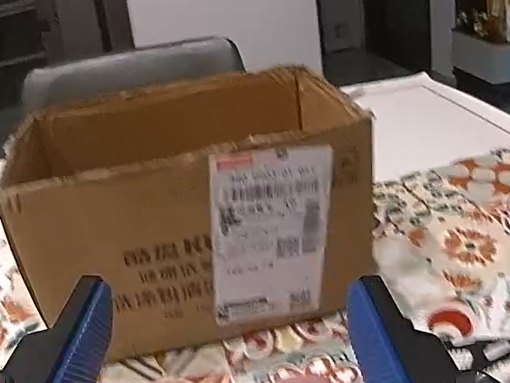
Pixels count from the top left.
Query: Can the hand, opened 400mm, get around the open cardboard box located at (186, 206)? Return a boolean.
Result: True
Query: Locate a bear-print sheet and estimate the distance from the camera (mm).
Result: This image doesn't seem to have a bear-print sheet in it.
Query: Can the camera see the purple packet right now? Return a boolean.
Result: False
